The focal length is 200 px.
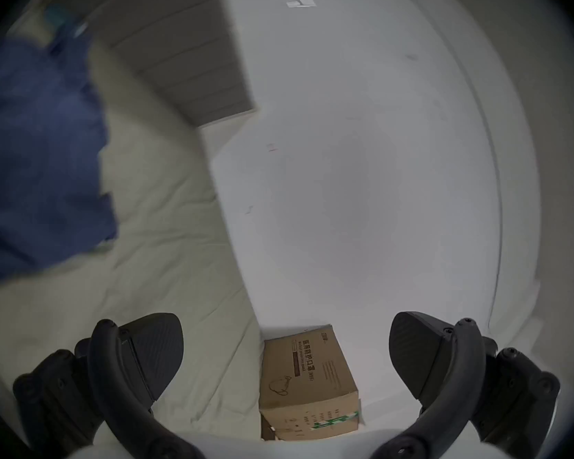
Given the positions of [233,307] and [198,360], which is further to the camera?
[233,307]

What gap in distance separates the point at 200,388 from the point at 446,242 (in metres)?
1.750

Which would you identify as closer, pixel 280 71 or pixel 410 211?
pixel 280 71

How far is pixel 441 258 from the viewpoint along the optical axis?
49.11 inches

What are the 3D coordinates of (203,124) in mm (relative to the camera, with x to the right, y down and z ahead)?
(-424, -535, 847)

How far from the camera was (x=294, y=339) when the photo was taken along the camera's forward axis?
1.235 m

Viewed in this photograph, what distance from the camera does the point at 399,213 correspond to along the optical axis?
3.866 ft

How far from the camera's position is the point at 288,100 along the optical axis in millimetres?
1041

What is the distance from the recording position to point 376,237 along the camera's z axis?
1.201 m

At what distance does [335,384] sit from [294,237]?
874 mm

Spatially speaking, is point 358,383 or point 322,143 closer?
point 322,143

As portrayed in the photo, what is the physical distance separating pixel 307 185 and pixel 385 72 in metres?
1.067

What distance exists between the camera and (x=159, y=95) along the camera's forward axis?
40.9 cm

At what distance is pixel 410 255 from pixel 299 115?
47.60 inches

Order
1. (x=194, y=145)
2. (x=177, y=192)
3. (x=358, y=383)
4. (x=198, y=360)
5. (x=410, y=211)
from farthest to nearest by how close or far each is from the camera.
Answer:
(x=358, y=383) > (x=410, y=211) > (x=194, y=145) > (x=177, y=192) > (x=198, y=360)

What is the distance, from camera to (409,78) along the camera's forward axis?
39.61 inches

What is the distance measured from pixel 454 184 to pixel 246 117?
1.611 metres

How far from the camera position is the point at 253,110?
41.21 inches

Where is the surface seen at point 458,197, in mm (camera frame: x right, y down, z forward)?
(1380, -245, 1170)

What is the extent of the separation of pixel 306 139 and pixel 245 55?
2.525 ft

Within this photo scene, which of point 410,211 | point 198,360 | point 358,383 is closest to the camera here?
point 198,360

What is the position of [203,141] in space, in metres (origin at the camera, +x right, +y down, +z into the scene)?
(-0.387, -0.403, 0.793)

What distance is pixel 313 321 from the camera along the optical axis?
1.291m
